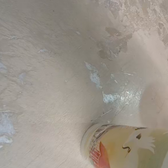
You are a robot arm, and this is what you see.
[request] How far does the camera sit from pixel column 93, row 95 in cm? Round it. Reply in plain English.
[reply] Pixel column 93, row 95 sits about 29 centimeters away.
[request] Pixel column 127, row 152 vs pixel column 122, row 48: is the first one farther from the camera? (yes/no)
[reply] no
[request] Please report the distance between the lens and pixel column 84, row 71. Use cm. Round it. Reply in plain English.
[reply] Roughly 28 centimeters from the viewpoint.
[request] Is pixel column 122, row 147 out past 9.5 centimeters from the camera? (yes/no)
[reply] yes
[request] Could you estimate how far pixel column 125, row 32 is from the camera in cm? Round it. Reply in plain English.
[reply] Roughly 32 centimeters.
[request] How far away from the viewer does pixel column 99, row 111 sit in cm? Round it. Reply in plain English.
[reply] Pixel column 99, row 111 sits about 29 centimeters away.
